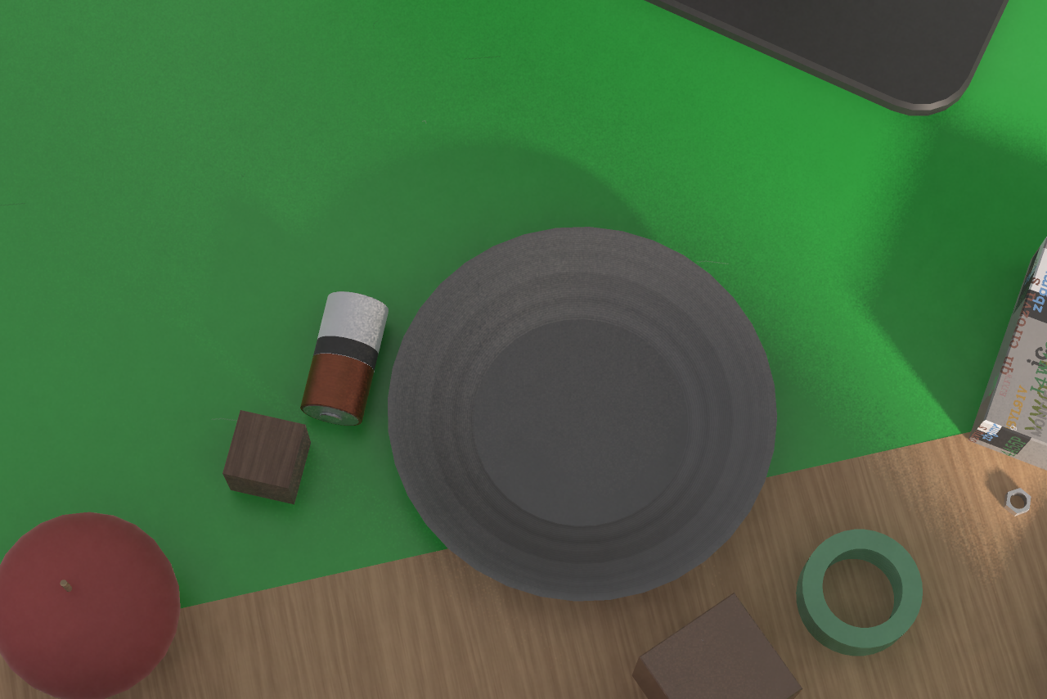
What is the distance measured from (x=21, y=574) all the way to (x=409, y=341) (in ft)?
0.597

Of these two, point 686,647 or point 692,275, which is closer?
point 686,647

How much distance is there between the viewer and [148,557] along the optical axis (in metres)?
0.809

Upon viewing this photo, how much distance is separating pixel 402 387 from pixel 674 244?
136 mm

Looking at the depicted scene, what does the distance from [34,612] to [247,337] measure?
16.0cm

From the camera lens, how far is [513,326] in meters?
0.888

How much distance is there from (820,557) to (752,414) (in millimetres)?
65

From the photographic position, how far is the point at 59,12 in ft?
3.077

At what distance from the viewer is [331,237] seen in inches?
35.70

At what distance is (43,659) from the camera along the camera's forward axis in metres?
0.792

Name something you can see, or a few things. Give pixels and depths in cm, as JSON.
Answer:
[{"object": "plate", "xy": [581, 413], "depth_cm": 88.0}]

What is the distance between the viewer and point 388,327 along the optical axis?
89.5 cm

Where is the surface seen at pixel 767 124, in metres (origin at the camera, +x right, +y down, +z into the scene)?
(0.107, -0.098, 0.926)

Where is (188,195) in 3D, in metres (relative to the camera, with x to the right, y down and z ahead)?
(-0.144, -0.066, 0.912)

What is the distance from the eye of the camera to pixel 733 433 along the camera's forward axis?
34.16 inches

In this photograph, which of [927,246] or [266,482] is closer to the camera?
[266,482]

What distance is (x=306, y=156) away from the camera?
0.918 meters
